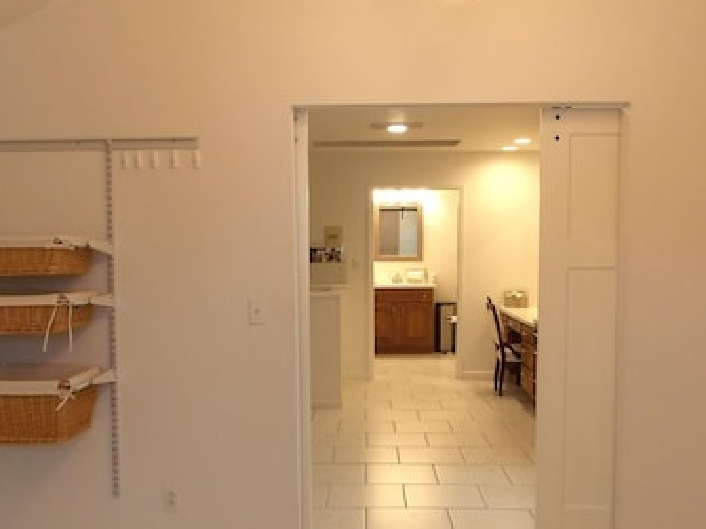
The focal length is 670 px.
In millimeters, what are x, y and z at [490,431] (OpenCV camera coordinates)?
(1098, 1341, 5334)

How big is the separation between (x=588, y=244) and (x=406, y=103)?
1.02 metres

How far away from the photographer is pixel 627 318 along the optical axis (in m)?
2.92

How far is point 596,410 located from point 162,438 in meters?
1.95

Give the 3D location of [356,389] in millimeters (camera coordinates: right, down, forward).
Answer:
(37, 1307, 6933)

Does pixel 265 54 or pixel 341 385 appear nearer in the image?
pixel 265 54

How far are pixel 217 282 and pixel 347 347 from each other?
15.4 ft

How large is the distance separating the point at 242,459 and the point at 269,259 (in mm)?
889

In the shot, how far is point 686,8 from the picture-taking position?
2899 mm

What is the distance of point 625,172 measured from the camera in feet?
9.63

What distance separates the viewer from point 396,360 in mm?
8723

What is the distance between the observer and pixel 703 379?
2901 mm

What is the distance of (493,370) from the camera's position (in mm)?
7424

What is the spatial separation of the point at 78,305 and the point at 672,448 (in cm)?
257

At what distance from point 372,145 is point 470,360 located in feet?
8.59

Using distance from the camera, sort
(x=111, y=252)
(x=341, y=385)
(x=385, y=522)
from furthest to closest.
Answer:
1. (x=341, y=385)
2. (x=385, y=522)
3. (x=111, y=252)

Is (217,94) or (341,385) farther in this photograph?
(341,385)

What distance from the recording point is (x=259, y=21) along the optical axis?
9.49 feet

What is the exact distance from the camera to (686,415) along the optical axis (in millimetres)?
2900

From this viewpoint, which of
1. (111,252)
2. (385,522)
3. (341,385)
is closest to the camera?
(111,252)

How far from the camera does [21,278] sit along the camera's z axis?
114 inches

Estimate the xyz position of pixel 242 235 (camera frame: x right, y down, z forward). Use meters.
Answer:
(-0.48, -0.12, 2.91)
